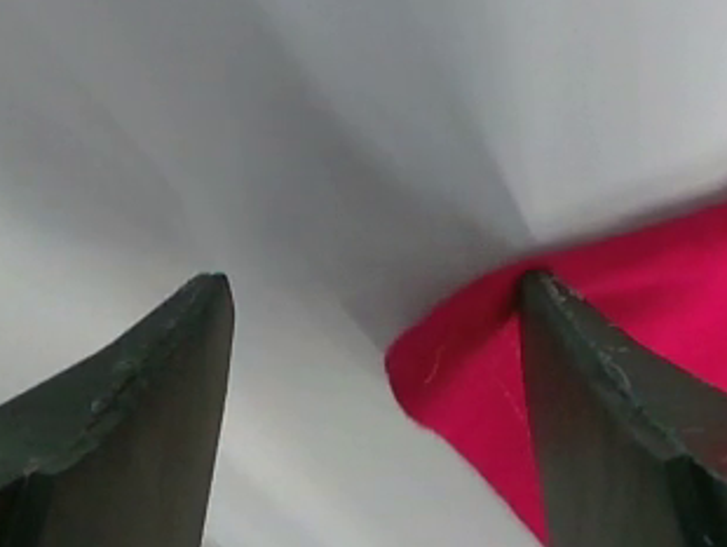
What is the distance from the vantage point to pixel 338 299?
162 mm

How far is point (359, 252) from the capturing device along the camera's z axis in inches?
6.04

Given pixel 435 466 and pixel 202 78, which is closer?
pixel 202 78

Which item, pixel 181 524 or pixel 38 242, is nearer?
pixel 181 524

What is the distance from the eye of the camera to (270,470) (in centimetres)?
20.1

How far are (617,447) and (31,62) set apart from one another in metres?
0.101

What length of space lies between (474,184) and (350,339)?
0.043 meters

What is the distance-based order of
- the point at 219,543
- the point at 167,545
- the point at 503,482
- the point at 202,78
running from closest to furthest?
the point at 167,545 < the point at 202,78 < the point at 503,482 < the point at 219,543

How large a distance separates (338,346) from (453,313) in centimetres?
2.4

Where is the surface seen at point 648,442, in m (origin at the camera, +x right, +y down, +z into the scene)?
(0.025, 0.015, 0.082)

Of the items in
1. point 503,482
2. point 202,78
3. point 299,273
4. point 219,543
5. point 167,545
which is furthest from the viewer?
point 219,543

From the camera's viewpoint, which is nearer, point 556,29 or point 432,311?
point 556,29

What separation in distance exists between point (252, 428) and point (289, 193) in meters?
0.064

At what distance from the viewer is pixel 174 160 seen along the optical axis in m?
0.146

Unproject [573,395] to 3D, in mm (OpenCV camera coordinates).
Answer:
(25, 14, 110)

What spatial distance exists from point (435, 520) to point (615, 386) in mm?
117

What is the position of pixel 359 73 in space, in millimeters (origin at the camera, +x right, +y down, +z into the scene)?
(0, -29, 129)

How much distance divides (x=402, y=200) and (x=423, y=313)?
25mm

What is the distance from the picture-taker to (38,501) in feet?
0.227

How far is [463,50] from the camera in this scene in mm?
124

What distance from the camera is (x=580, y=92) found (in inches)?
4.94

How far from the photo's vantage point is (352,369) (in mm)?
174

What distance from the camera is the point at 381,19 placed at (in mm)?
123
